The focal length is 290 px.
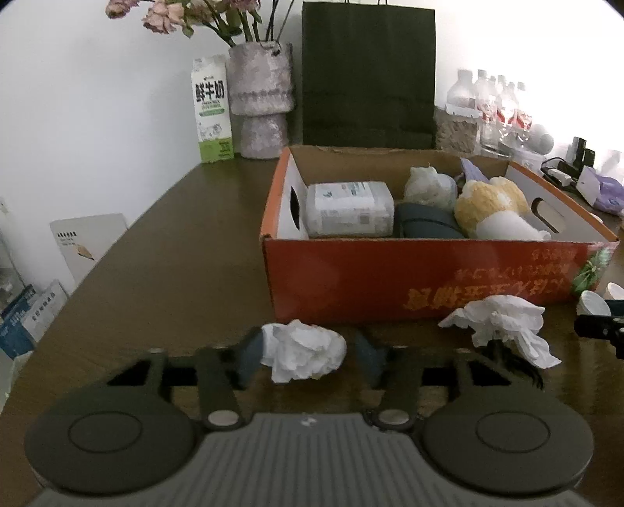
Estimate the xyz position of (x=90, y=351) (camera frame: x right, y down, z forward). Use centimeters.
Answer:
(-17.4, 7.2, 17.5)

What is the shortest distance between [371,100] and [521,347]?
1.605 feet

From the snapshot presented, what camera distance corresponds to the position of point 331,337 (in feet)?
0.519

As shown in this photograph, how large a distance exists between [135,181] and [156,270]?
605 millimetres

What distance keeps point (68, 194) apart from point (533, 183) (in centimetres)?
120.7

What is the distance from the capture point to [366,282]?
6.78 inches

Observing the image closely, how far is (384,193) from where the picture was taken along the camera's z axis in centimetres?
27.4

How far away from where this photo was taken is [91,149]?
2.100 feet

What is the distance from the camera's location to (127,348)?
0.182 metres

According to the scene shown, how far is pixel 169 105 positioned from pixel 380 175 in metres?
0.565

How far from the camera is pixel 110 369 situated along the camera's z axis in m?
0.164

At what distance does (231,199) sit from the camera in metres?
0.397

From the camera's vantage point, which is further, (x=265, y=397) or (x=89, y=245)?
(x=89, y=245)

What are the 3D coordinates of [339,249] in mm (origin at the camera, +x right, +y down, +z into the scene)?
(17, -6, 158)

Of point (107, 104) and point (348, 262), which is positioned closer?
point (348, 262)

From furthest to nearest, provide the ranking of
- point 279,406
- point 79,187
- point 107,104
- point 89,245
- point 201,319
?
point 89,245 → point 79,187 → point 107,104 → point 201,319 → point 279,406

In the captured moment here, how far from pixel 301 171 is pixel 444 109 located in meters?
0.347

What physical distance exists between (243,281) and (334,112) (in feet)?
1.316

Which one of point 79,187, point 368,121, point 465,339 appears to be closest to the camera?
point 465,339

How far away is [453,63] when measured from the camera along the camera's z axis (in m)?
0.498

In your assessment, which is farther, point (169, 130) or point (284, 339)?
point (169, 130)

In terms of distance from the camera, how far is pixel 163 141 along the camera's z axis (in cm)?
63.9

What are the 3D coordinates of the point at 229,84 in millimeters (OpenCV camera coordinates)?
(-158, -349, 484)
